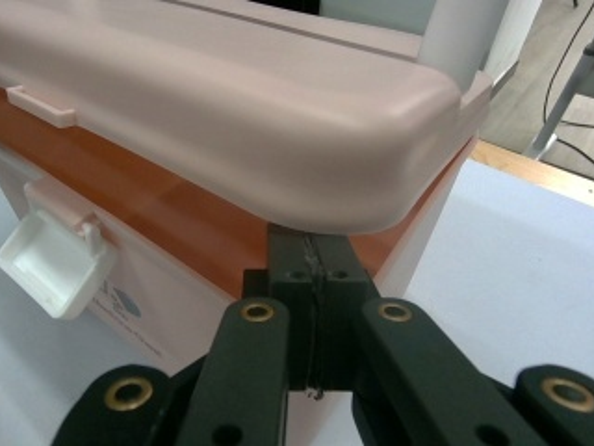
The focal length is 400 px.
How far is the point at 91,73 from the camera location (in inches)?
3.71

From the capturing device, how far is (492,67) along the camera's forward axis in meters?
1.649

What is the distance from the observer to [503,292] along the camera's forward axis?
0.941 feet

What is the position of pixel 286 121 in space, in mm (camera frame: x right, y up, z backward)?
(-2, 19, -76)

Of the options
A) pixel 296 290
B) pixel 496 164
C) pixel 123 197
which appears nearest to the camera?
pixel 296 290

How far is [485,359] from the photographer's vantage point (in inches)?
9.78

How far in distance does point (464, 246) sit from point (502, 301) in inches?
2.04

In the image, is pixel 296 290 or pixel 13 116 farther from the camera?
pixel 13 116

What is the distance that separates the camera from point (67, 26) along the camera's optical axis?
0.099 meters

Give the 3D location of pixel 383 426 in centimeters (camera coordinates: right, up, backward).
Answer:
(1.4, -3.3, -6.7)

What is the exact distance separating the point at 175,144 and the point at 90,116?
0.113 feet

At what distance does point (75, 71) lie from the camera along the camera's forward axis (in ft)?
0.322

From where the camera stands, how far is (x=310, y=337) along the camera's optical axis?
0.257 ft

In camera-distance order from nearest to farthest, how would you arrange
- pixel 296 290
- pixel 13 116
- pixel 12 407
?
1. pixel 296 290
2. pixel 13 116
3. pixel 12 407

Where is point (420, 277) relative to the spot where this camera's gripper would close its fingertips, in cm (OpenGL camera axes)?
(8.6, -3.2, -17.7)

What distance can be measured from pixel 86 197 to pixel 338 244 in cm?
9.8

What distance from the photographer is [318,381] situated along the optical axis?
0.079 m

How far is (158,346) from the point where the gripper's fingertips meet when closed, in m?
0.111

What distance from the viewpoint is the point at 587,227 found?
34.3 centimetres

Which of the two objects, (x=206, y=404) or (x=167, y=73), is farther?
(x=167, y=73)

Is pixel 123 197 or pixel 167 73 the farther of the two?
pixel 123 197

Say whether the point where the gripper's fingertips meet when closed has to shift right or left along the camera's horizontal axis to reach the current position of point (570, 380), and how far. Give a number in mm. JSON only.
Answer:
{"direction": "right", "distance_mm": 38}

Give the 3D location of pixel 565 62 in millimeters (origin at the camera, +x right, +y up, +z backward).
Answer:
(1432, 862, -2261)

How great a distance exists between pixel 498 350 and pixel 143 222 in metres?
0.229

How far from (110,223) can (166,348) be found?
0.248ft

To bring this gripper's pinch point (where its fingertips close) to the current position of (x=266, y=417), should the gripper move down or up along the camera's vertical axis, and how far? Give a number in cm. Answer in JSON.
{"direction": "down", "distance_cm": 1.7}
